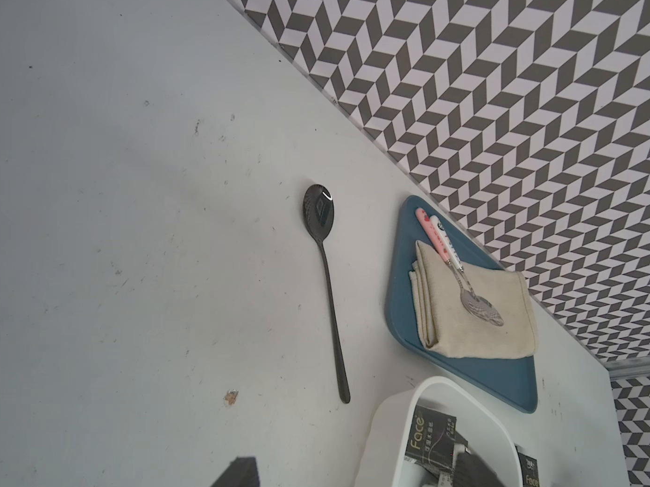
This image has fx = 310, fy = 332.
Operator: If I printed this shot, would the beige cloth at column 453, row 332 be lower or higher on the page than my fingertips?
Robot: The beige cloth at column 453, row 332 is higher in the shot.
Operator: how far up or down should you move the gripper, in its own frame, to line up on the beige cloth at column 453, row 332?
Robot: Shift 0.146 m down.
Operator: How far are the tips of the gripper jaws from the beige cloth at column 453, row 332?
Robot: approx 0.335 m
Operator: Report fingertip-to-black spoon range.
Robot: Close to 0.281 m.
